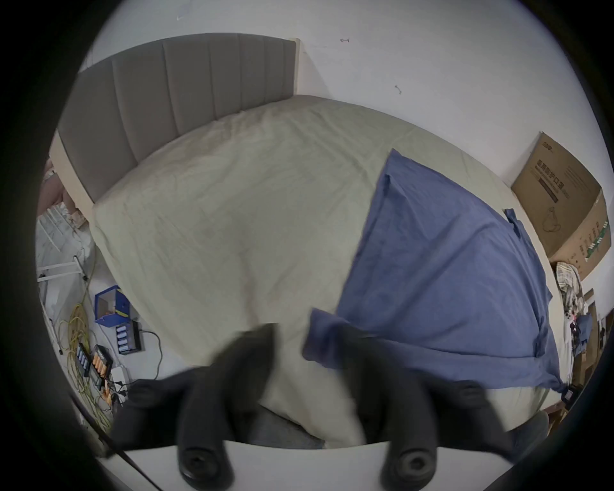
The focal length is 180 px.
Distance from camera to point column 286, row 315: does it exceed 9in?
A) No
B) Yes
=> A
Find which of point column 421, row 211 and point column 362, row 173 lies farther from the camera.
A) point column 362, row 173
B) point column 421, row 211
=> A
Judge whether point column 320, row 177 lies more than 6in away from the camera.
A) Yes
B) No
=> A
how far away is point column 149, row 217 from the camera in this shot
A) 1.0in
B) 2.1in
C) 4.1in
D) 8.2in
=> D
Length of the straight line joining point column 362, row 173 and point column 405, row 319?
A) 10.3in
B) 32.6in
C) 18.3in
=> A
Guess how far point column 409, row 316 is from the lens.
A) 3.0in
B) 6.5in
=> B
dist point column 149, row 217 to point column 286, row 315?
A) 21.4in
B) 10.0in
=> B
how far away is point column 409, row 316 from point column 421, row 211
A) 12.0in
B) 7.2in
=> B
